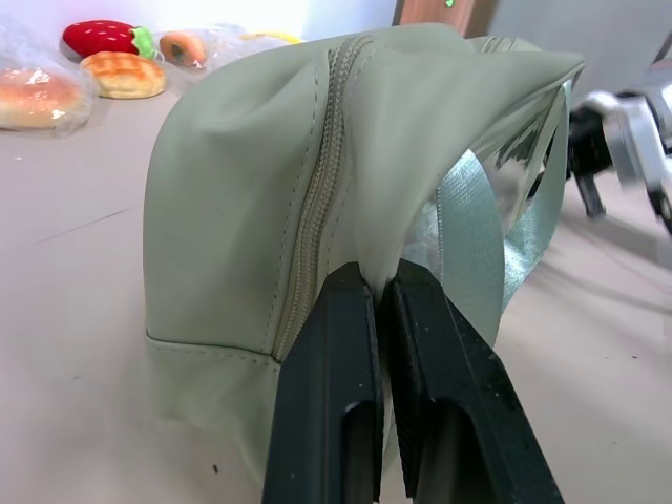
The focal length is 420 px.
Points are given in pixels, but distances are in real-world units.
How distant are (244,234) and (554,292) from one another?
27.3 centimetres

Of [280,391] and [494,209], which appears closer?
[280,391]

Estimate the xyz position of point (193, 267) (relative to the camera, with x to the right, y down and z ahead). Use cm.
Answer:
(-4.2, 0.4, 12.0)

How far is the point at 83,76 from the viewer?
399 millimetres

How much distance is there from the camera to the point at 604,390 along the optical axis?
23.8 centimetres

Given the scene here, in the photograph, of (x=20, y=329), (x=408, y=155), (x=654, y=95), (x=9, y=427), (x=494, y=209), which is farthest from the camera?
(x=654, y=95)

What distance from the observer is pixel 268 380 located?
12.4cm

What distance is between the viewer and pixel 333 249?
10.7 cm

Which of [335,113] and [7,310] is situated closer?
[335,113]

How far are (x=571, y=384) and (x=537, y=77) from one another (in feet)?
0.65

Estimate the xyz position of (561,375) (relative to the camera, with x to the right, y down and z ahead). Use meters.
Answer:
(0.133, 0.073, 0.241)

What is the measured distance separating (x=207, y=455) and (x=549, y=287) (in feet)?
0.87

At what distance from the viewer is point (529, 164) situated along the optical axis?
7.10 inches

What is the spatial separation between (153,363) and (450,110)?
125mm

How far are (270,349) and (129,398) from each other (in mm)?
100

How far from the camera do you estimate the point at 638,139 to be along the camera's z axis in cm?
25.1

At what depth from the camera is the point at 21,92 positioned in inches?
13.71

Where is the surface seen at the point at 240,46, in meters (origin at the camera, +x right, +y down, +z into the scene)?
(-0.109, -0.234, 0.460)

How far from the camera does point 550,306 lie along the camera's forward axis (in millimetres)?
293

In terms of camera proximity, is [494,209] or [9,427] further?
[9,427]

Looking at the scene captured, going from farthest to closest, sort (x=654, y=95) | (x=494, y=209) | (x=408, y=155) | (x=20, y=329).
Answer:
(x=654, y=95) → (x=20, y=329) → (x=494, y=209) → (x=408, y=155)

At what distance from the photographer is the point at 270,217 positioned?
0.11m

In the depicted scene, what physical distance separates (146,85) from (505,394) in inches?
19.96
